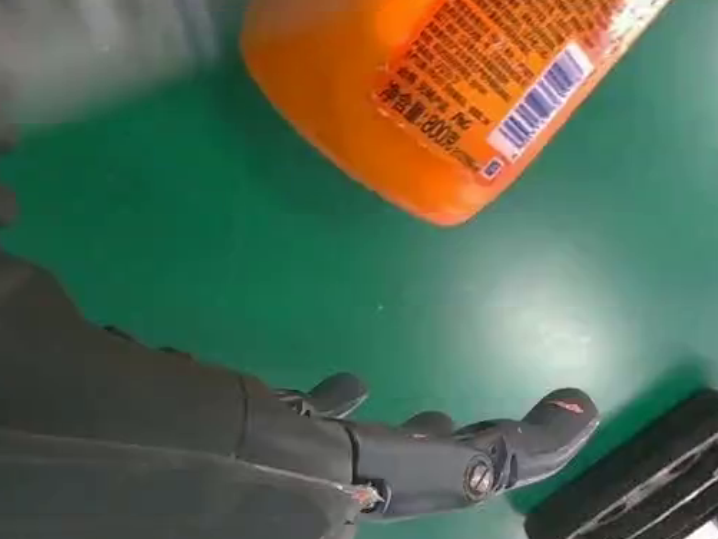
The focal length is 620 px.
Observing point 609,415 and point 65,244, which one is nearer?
point 65,244

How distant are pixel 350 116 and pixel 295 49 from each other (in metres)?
0.02

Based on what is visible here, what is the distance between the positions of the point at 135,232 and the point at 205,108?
0.164 feet

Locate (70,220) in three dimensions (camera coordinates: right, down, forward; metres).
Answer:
(-0.086, -0.015, 0.198)

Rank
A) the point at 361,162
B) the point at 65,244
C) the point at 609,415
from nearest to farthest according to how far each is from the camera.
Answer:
the point at 361,162 → the point at 65,244 → the point at 609,415

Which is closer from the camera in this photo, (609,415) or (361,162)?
(361,162)

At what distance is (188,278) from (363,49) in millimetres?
129

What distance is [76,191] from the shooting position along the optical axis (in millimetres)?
192

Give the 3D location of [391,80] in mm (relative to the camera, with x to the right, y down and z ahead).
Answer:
(8, -41, 135)

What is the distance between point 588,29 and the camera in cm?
13.7

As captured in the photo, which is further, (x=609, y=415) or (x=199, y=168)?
(x=609, y=415)

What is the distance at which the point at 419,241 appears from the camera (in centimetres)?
27.3

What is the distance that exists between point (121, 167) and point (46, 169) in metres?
0.02

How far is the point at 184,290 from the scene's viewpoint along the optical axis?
0.776ft

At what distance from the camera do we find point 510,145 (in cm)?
15.3

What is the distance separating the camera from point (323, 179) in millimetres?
225

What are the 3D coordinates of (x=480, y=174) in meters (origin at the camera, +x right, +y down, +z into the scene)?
(0.031, -0.024, 0.156)

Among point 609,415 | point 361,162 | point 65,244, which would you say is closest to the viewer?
point 361,162

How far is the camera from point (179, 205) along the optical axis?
209mm

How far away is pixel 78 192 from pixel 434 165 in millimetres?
109

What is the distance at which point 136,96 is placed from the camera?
17.8 centimetres

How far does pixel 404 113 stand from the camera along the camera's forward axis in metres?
0.14
